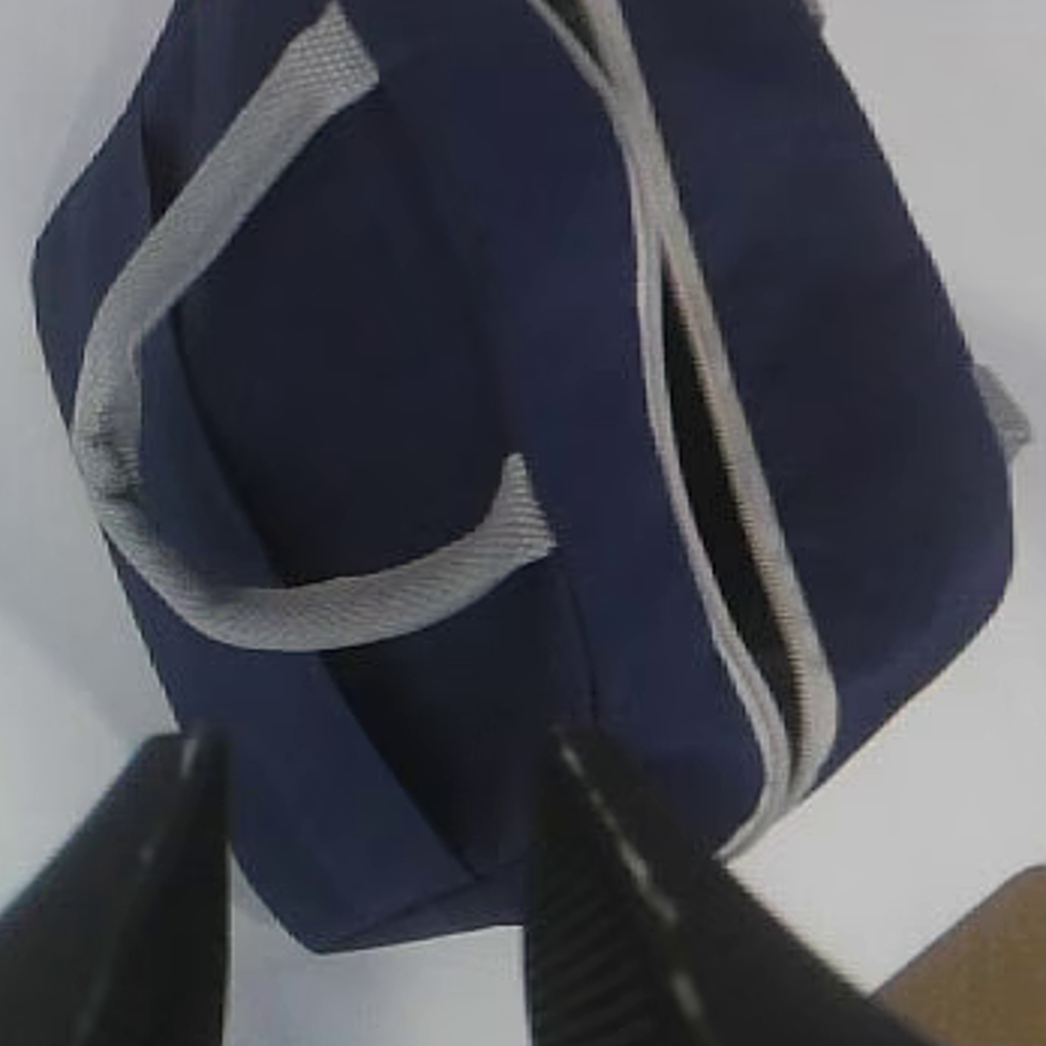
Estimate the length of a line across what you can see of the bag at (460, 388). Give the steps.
True size: about 20.6 cm
Edges: (104, 523), (908, 219)
Size in the image = sqrt((908 - 104)^2 + (523 - 219)^2) = 860 px
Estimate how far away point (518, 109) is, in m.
0.295
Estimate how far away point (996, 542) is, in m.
0.328
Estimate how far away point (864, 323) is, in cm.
32.9
